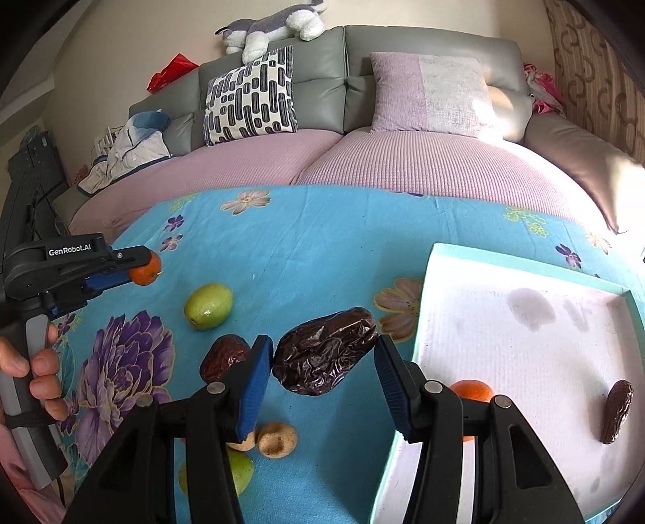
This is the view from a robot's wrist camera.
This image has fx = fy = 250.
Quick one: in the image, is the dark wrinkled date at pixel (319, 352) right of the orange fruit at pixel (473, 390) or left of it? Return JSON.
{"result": "left"}
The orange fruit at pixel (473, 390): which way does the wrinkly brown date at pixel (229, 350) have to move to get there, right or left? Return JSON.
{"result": "right"}
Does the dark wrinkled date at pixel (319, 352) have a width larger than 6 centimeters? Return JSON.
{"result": false}
